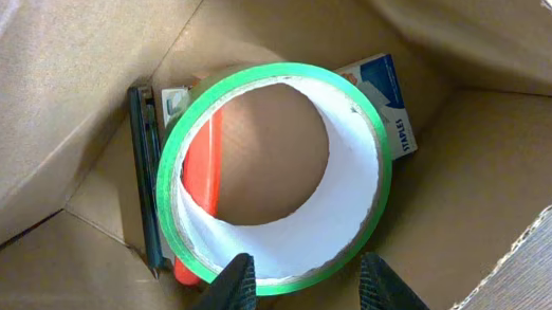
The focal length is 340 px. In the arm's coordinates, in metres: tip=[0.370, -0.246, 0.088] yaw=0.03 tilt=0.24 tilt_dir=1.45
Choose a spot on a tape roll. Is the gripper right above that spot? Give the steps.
Tape roll: pixel (302, 244)
Spot straight below the gripper: (303, 173)
Offset right in the image ≈ -0.001 m
Offset up in the image ≈ -0.024 m
Image right, in the arm's axes = (cos(yaw), sin(yaw)) = (cos(0.03), sin(0.03)) = (1.000, 0.030)
Image up, in the arm's axes = (-sin(yaw), cos(yaw)) = (-0.030, 1.000)
Move = offset right × image right + offset up × image up = -0.001 × (1.000, 0.030) + (-0.024) × (-0.030, 1.000) = (0.000, -0.024) m
Goal = tip + move = (0.370, -0.246) + (0.000, -0.024) = (0.370, -0.270) m
Distance to move = √(0.000² + (-0.024)²) = 0.024 m
Lined up (within 0.02 m)? 0.024 ≥ 0.02, so no
